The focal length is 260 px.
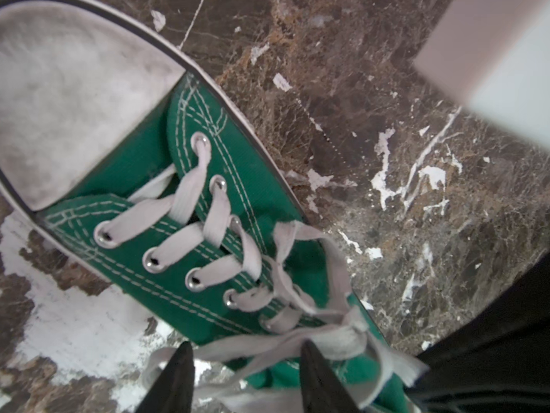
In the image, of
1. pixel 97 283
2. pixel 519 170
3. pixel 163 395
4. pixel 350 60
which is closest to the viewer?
pixel 163 395

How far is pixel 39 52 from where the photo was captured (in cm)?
7.1

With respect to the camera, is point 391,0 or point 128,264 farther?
point 391,0

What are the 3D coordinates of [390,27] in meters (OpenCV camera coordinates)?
(0.072, -0.106, 0.176)

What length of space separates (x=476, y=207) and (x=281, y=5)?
205mm

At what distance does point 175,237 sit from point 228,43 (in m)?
0.10

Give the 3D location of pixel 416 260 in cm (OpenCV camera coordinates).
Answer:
(10.4, 3.8, 20.6)

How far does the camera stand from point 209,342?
0.10 m

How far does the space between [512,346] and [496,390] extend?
0.01m

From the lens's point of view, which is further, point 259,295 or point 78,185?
point 259,295

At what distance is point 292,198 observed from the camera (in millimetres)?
129

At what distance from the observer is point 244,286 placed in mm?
102

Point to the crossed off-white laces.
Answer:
[190,201]

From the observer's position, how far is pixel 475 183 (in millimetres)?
224

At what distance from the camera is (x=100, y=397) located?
0.402 ft

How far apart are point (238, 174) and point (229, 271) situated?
0.127 ft

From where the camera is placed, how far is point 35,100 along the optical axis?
7.1cm

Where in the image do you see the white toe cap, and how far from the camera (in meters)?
[53,97], 0.073 meters

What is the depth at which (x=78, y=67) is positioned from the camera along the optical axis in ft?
0.25
